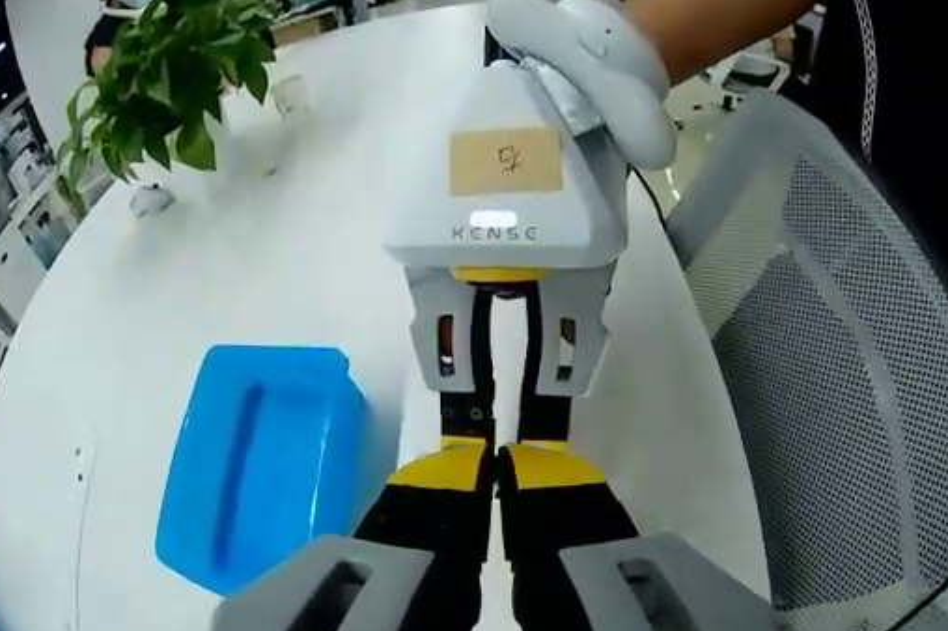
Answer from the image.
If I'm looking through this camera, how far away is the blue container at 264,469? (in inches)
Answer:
8.5 inches
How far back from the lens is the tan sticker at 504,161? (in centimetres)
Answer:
8.4 centimetres
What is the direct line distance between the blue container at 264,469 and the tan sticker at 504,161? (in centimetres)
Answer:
26.7 centimetres
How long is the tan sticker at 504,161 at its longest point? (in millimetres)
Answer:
25 millimetres
